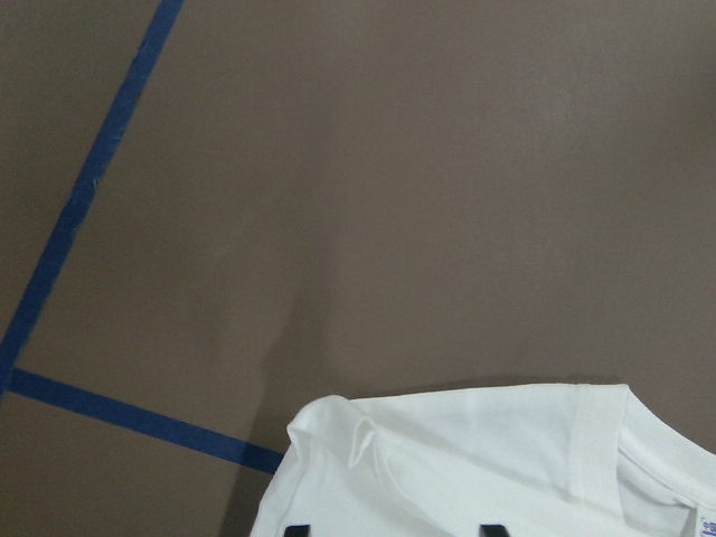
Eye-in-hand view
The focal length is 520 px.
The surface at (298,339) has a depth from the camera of 24.2 cm.
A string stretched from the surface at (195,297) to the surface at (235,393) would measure 4.7 cm.
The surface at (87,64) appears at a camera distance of 23.9 cm.
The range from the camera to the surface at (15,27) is 23.4 cm.
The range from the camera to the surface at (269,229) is 24.6 cm.
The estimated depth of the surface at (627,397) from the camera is 26.7 cm.
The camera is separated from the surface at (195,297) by 23.6 cm.
